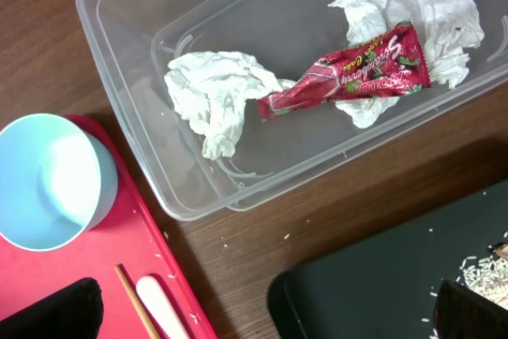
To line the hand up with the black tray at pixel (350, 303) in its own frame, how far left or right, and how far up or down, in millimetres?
The sideways and vertical offset from the gripper's axis to the black tray at pixel (350, 303) is 70 millimetres right and 158 millimetres down.
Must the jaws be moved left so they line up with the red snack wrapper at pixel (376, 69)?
No.
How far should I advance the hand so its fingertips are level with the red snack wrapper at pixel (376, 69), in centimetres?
The red snack wrapper at pixel (376, 69): 20.7 centimetres.
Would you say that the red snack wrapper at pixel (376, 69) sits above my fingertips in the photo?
Yes.
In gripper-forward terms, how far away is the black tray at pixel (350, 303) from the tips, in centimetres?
About 15.2 centimetres.
